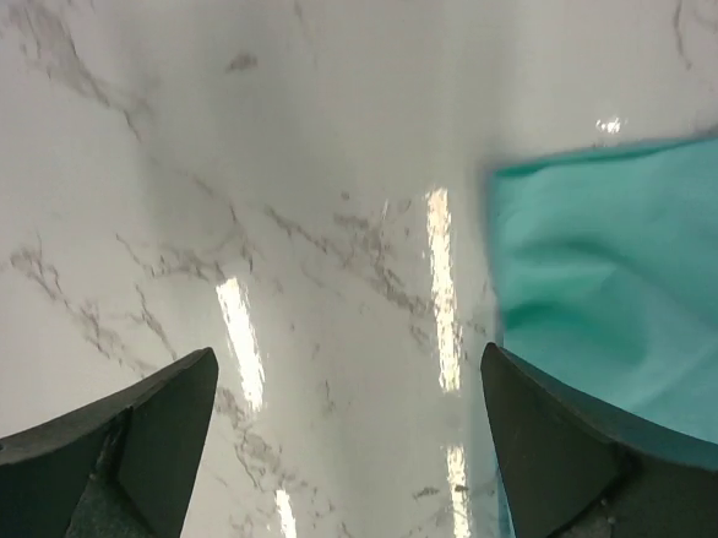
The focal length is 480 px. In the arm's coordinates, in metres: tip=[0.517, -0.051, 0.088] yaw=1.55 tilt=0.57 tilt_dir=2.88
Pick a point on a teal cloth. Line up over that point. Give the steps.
Teal cloth: pixel (613, 244)
Going straight down, the gripper lands at: (326, 291)
Offset right in the picture ≈ 0.136 m
Offset up in the picture ≈ 0.016 m
Picture right, in the arm's axes = (cos(yaw), sin(yaw)) = (cos(1.55), sin(1.55)) = (0.021, 1.000)
Picture up, in the arm's axes = (-sin(yaw), cos(yaw)) = (-1.000, 0.021)
Move = offset right × picture right + offset up × picture up = 0.136 × (0.021, 1.000) + 0.016 × (-1.000, 0.021) = (-0.013, 0.136) m
Target = tip + move = (0.517, -0.051) + (-0.013, 0.136) = (0.504, 0.085) m
Length of the move = √((-0.013)² + 0.136²) = 0.137 m
Lined up before the move (within 0.02 m)? 0.137 ≥ 0.02, so no
